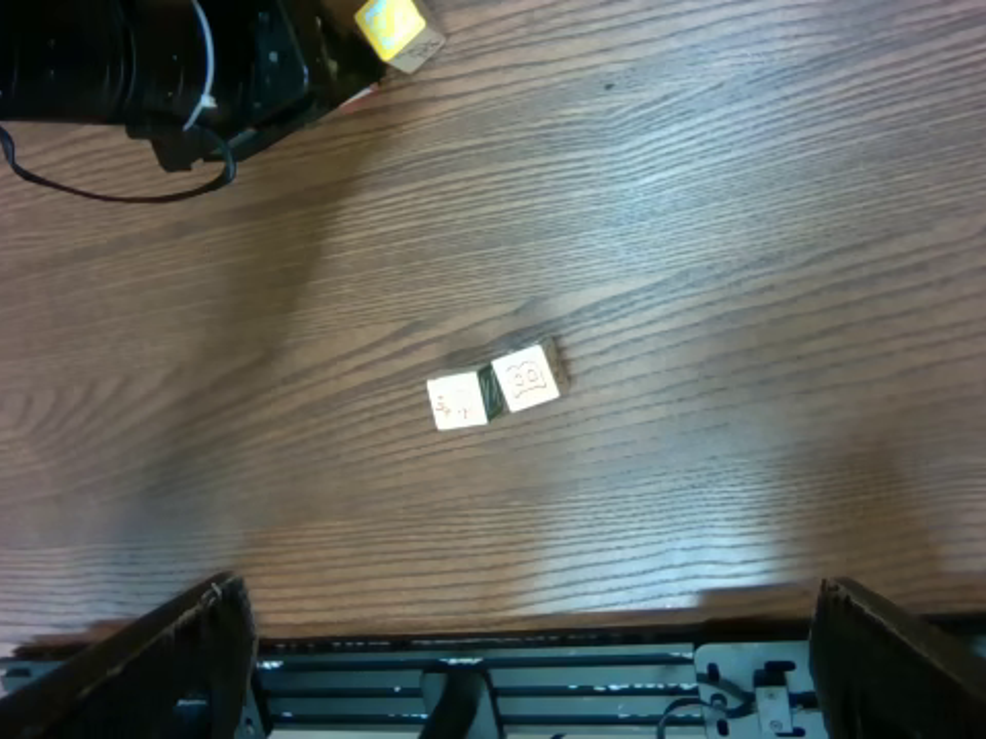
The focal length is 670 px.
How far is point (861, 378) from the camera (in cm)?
34.2
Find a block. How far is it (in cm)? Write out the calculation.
Position in the image: (531, 378)
Endpoints: (501, 386), (560, 366)
Span in the image = √((560 - 501)² + (386 - 366)²) = 62 px
Actual span ≈ 3.3 cm
Depth = focal length × actual span / span in the image = 670 × 3.3 / 62 = 35.7 cm
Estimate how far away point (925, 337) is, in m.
0.331
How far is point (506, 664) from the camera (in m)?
0.412
